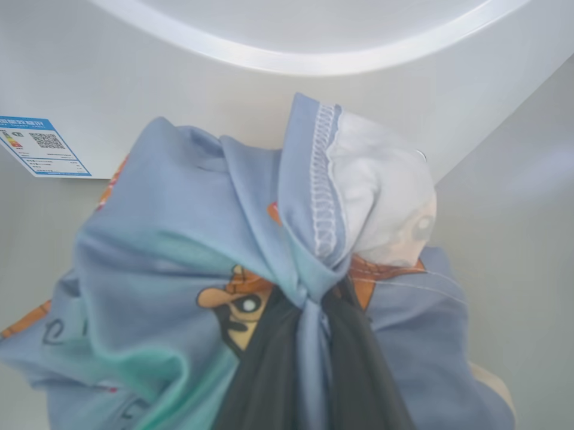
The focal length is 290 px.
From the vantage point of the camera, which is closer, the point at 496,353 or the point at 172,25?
the point at 172,25

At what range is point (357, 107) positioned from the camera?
0.974 ft

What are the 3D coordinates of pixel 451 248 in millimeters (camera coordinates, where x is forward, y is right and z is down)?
(455, 269, 55)

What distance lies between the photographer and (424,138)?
350 mm

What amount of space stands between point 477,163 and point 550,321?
0.308m

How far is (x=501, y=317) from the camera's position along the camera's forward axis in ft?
1.372

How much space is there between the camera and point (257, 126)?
12.57 inches

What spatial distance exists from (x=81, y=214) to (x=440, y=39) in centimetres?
45.3

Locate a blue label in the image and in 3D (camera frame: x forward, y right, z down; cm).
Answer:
(34, 145), at (32.6, -26.9, -7.4)

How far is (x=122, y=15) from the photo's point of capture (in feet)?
0.688

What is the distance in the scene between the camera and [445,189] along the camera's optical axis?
498 mm

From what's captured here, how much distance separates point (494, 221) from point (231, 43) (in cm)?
51.5

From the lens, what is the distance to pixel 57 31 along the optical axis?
8.45 inches

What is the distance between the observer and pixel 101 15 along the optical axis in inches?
8.14

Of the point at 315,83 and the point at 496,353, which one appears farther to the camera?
the point at 496,353

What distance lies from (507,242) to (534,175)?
20.8cm

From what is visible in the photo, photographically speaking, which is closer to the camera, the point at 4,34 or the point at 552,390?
the point at 4,34

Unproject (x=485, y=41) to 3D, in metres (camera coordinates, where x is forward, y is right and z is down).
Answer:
(0.229, 0.172, -0.152)

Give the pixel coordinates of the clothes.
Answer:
(177, 239)
